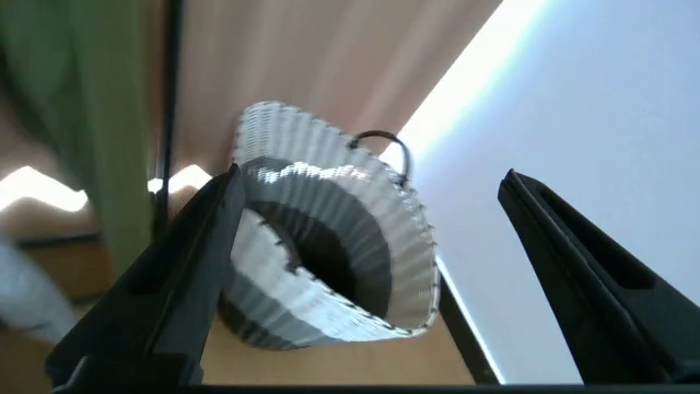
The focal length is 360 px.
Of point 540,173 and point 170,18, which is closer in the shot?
point 170,18

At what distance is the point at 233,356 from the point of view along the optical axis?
820 millimetres

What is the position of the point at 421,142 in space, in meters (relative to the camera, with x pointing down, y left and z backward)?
(-0.175, -0.239, -1.157)

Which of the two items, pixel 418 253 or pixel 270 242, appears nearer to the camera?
pixel 270 242

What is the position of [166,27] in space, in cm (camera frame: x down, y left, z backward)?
(-29.5, 31.6, -61.9)

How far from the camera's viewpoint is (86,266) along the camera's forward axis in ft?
2.68

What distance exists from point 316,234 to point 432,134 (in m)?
0.48

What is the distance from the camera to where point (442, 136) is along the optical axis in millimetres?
1092

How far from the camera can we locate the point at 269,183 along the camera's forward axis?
898mm

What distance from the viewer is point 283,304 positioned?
626mm

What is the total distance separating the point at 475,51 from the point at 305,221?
2.139ft

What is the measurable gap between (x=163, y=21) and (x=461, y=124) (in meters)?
0.78

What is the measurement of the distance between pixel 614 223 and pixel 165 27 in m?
0.97

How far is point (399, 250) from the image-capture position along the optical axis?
2.619ft

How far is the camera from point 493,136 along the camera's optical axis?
961 mm

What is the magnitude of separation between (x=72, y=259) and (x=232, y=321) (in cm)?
39.2

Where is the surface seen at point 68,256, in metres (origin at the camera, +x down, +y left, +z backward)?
(0.137, 0.641, -0.810)

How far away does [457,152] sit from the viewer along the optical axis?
1.06 meters

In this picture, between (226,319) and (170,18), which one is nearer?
(170,18)

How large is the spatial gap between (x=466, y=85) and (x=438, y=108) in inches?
4.45

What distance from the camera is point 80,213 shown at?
0.85 meters
